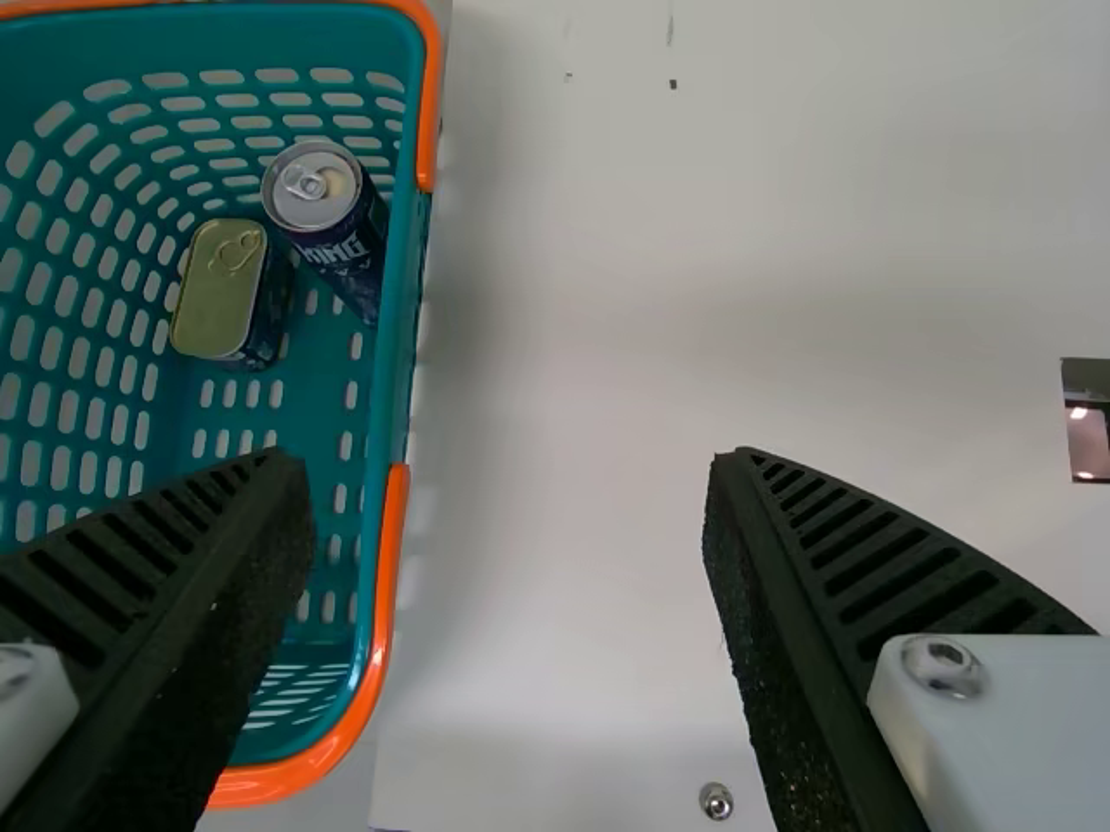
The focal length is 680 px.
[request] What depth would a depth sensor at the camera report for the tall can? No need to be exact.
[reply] 35 centimetres
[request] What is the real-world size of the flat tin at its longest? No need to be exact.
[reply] 10 centimetres
